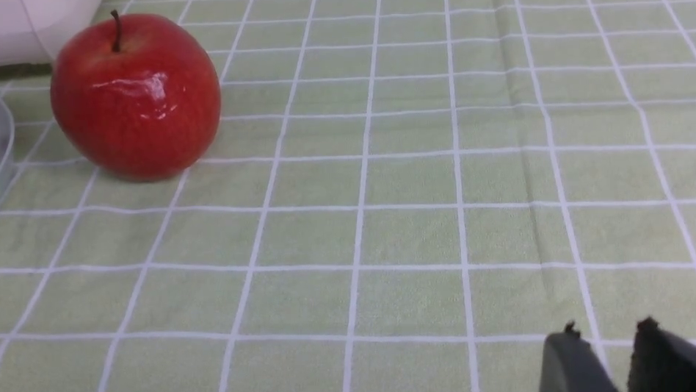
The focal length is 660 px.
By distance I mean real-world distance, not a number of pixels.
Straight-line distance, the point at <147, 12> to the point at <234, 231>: 26 cm.
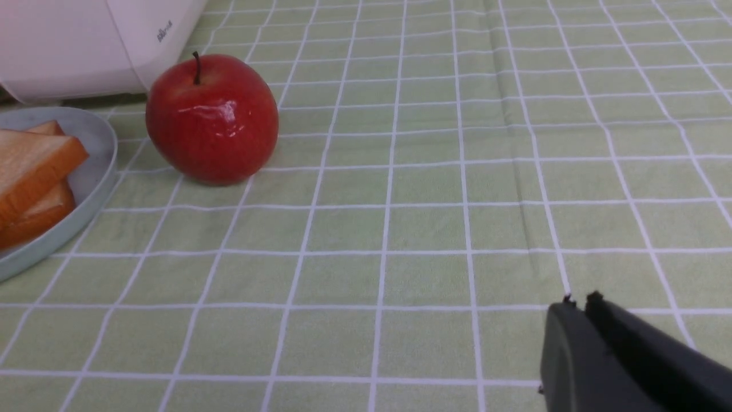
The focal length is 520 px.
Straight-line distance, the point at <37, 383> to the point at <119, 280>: 6 cm.
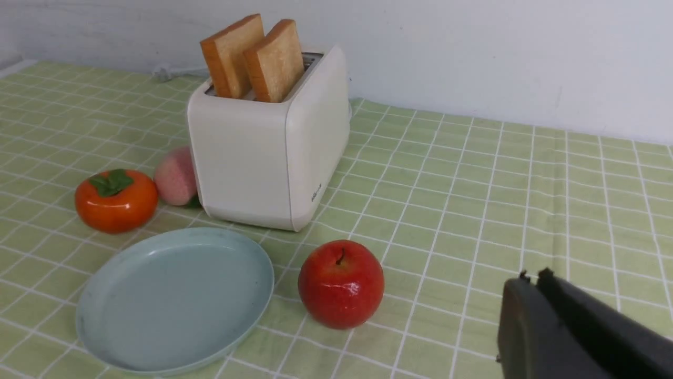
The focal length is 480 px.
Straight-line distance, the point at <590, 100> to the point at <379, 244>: 42 cm.
